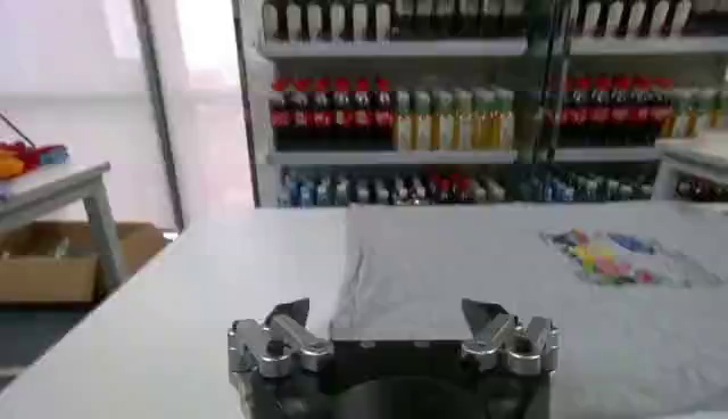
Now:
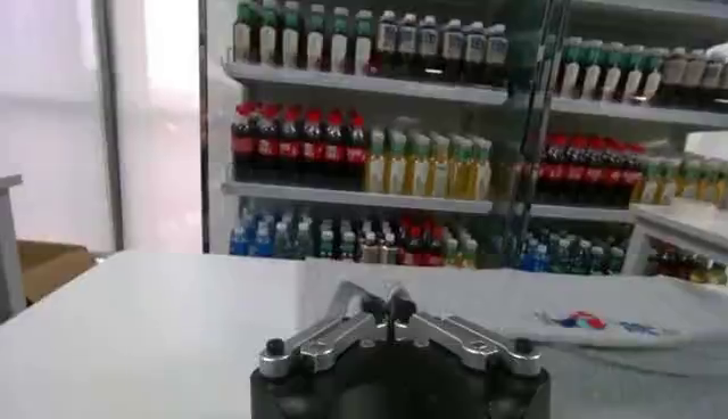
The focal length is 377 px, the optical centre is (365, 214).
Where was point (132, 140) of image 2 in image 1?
[179, 124]
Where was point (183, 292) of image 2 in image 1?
[263, 234]
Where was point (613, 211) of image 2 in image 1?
[641, 149]
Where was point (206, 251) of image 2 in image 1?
hidden
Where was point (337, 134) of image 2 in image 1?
[365, 100]
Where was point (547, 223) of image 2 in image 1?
[573, 167]
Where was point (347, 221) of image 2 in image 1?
[380, 180]
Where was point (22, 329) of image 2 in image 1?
[167, 261]
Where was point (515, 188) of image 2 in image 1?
[539, 135]
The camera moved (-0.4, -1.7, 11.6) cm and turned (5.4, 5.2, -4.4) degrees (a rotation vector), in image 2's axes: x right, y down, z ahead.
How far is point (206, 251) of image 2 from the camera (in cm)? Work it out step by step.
Same point in image 1: hidden, so can't triangulate
Estimated depth ≈ 114.5 cm
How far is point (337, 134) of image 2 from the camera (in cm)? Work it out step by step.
Same point in image 1: (365, 100)
Lens distortion: small
Corrected for the turn = (365, 100) rotated by (-5.4, -5.2, 4.4) degrees = (338, 137)
Disparity in y = 137 − 134 = 3 px, too small to triangulate
Estimated depth ≈ 120.4 cm
